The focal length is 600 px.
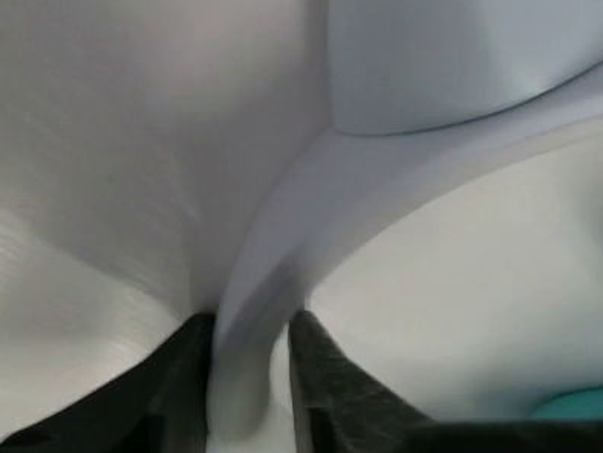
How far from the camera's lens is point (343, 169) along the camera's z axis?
0.335 ft

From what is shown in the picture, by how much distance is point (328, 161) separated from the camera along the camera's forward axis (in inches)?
4.18

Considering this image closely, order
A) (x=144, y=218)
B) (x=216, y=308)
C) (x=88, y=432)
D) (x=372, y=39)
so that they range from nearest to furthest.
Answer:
(x=88, y=432) < (x=372, y=39) < (x=144, y=218) < (x=216, y=308)

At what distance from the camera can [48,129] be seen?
10.4cm

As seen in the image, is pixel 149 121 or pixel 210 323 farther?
pixel 210 323

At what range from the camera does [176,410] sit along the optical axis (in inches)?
3.78

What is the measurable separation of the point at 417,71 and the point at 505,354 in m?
0.11

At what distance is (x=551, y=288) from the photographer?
0.512 feet

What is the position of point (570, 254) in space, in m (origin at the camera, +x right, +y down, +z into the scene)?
(0.065, 0.007, 0.149)

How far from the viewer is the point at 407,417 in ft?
0.27

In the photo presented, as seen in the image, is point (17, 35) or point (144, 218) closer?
point (17, 35)

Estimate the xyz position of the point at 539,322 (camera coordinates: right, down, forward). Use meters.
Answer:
(0.065, 0.026, 0.165)

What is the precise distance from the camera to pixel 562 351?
174mm

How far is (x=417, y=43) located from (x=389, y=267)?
66 millimetres

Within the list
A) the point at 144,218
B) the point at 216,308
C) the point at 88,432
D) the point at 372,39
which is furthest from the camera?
the point at 216,308

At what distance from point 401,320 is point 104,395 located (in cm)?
9.0

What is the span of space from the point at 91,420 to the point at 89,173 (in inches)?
1.97

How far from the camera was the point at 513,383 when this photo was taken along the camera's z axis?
183 mm

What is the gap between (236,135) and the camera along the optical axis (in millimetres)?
109

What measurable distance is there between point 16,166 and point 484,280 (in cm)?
11.1

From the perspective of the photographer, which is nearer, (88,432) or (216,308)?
(88,432)

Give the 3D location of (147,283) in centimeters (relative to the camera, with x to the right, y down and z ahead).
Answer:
(-3.5, 1.3, 13.3)

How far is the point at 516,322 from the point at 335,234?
3.40 inches
